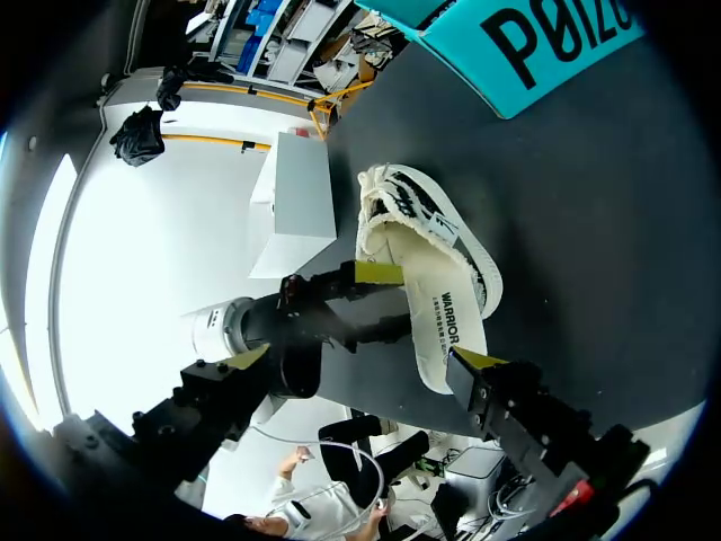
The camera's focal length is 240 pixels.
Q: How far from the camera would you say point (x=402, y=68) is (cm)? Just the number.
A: 33.4
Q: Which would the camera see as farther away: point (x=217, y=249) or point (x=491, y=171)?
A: point (x=217, y=249)
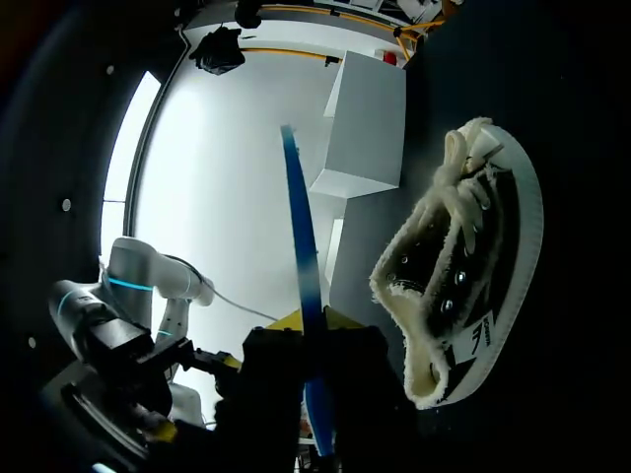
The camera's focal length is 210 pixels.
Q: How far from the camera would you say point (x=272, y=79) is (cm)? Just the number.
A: 139.7
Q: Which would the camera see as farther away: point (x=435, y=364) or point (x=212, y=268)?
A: point (x=212, y=268)
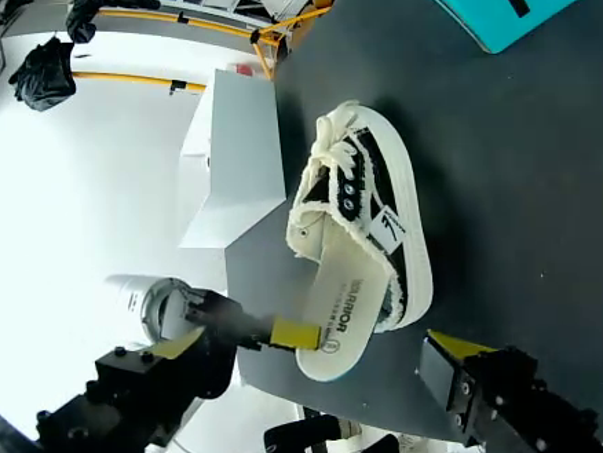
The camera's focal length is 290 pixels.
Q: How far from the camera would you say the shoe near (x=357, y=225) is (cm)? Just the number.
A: 23.7
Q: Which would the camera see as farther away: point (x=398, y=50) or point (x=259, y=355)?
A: point (x=259, y=355)
